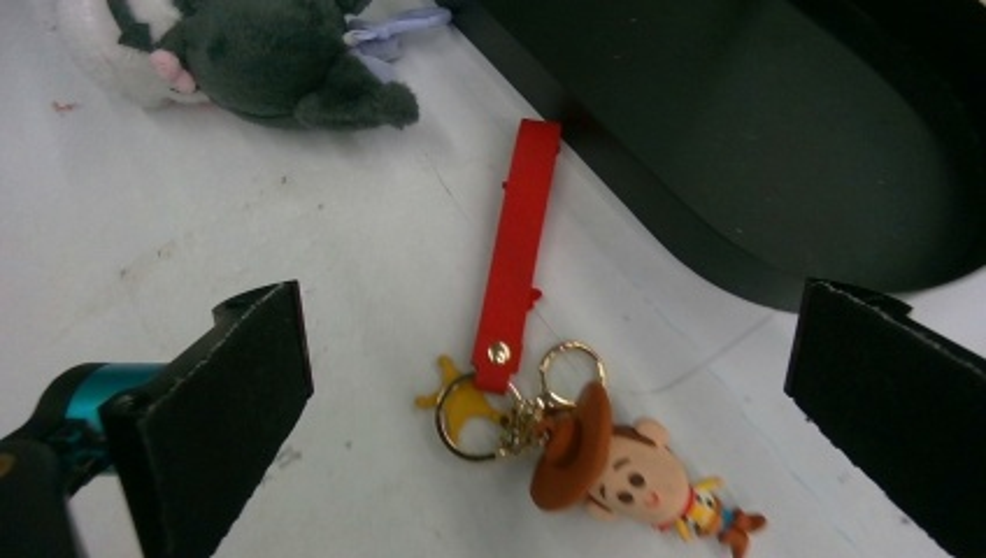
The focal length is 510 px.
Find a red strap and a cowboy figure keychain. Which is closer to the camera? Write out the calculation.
Red strap: pixel (512, 294), depth: about 17.7 cm
Cowboy figure keychain: pixel (610, 470), depth: about 14.3 cm
Comparison: 14.3 < 17.7
Closer: cowboy figure keychain
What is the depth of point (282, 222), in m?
0.200
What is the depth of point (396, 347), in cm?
18.2
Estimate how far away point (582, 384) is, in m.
0.177
